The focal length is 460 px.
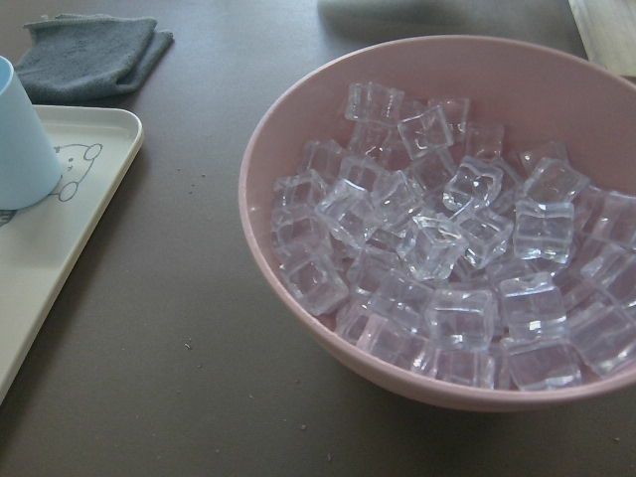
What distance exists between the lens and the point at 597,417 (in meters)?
0.226

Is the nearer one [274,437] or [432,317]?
[432,317]

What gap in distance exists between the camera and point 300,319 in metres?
0.162

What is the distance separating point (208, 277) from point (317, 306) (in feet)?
0.367

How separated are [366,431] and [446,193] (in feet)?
0.419

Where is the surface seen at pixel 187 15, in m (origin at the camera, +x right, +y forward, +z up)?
(-0.138, 0.485, 0.237)

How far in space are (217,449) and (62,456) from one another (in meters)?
0.079

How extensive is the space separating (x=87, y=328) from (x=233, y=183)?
0.135 metres

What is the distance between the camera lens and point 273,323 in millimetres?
268

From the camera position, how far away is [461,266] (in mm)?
218

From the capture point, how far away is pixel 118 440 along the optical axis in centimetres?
23.5

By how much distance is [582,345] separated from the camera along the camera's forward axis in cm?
18.0

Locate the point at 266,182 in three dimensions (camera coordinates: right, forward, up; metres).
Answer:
(-0.024, 0.216, 0.028)

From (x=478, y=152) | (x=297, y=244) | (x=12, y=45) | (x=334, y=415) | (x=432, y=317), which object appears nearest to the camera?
(x=432, y=317)

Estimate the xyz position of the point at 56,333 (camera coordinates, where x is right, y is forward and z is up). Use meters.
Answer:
(-0.155, 0.273, -0.055)

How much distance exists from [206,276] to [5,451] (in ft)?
0.446

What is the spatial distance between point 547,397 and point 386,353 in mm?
59

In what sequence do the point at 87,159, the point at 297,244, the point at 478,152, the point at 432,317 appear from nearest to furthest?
1. the point at 432,317
2. the point at 297,244
3. the point at 478,152
4. the point at 87,159

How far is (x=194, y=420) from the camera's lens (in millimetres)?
238

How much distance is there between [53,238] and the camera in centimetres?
31.4

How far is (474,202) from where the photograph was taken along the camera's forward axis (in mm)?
228

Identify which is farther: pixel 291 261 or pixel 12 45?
pixel 12 45

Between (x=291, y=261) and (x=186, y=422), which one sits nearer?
(x=291, y=261)
